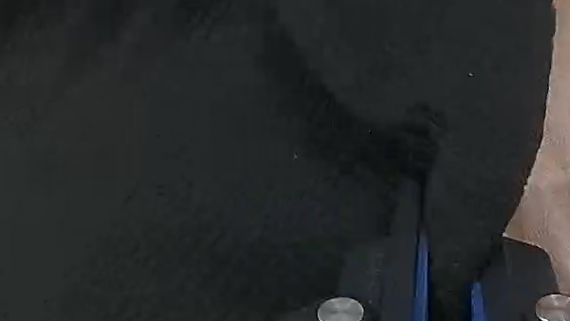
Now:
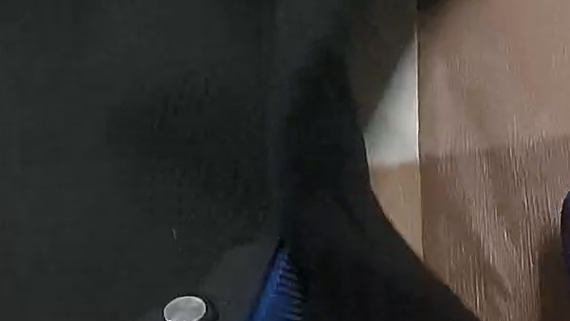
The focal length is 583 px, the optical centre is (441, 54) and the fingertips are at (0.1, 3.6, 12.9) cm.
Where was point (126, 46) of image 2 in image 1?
[143, 48]
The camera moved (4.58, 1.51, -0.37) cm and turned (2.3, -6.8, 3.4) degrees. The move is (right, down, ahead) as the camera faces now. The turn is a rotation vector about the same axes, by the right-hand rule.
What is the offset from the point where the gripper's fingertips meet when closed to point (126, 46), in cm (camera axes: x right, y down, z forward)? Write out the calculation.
Same point in image 1: (143, 48)
Lens distortion: too large to triangulate
Depth ≈ 22.5 cm
Right of the camera ≈ -13.6 cm
Down from the camera ≈ -0.4 cm
From the fingertips = (right, down, depth) − fingertips = (-13.6, -0.4, 22.5) − (0.1, 3.6, 12.9) = (-13.7, -4.0, 9.6) cm
Would the fingertips close on that exact spot? no
